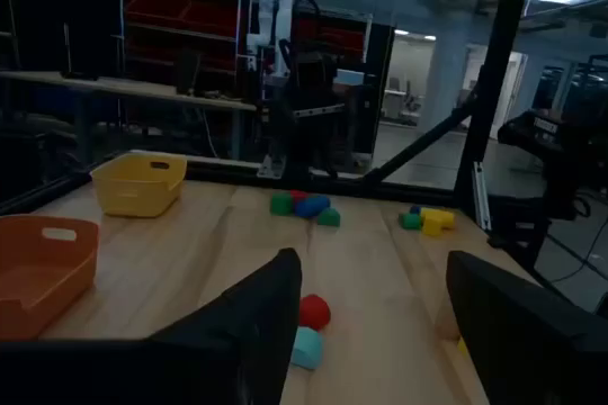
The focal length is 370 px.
What is the separation between the fingertips and the blue block at column 307, row 339? Use a full sentence.
The Euclidean distance from the gripper fingertips to the blue block at column 307, row 339 is 0.240m.
